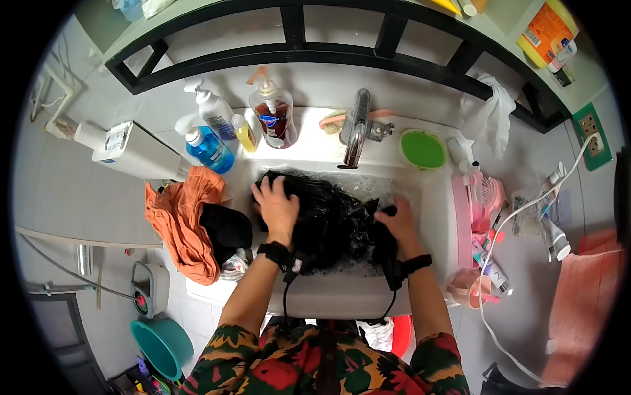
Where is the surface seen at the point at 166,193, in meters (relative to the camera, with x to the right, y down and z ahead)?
(-0.321, -0.006, 0.324)

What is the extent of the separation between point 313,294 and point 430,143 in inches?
19.40

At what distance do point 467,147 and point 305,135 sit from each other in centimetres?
48.2

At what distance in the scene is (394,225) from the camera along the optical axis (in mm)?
417

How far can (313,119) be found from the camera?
47.7 centimetres

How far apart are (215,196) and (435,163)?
57.3 centimetres

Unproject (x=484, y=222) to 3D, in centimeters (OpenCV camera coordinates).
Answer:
(40.8, 6.5, 38.2)

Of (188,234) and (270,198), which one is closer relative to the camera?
(188,234)

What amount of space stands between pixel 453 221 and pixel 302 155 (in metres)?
0.43

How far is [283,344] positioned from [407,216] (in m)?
0.38

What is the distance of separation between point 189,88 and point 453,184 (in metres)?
0.65

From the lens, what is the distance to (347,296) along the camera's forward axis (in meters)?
0.39

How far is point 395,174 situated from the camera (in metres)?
0.56

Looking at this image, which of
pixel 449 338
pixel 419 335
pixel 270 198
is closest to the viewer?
pixel 449 338

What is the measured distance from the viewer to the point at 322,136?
490 millimetres

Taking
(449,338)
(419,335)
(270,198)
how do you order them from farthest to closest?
(270,198) → (419,335) → (449,338)

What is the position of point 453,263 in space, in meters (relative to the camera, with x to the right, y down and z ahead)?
(0.345, 0.176, 0.427)

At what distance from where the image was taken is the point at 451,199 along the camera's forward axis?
1.514 ft

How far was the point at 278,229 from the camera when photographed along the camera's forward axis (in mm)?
377

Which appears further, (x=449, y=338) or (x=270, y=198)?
(x=270, y=198)

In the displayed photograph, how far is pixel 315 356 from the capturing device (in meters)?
0.21

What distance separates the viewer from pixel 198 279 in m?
0.29
